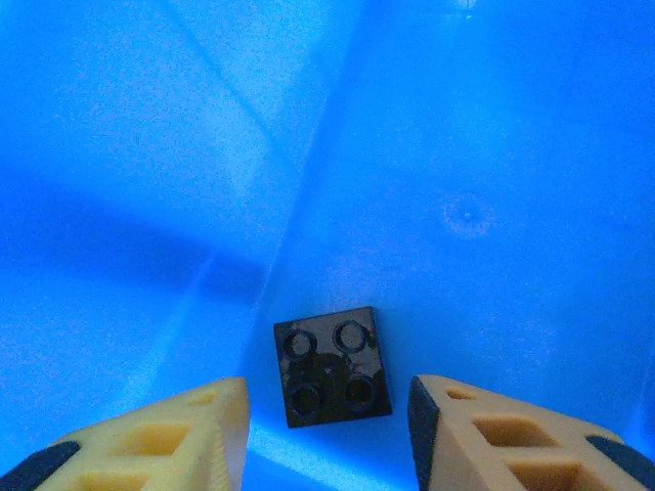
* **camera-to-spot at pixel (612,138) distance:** 132mm.
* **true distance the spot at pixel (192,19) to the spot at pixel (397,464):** 201mm.
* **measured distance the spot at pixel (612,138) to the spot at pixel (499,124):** 36mm.
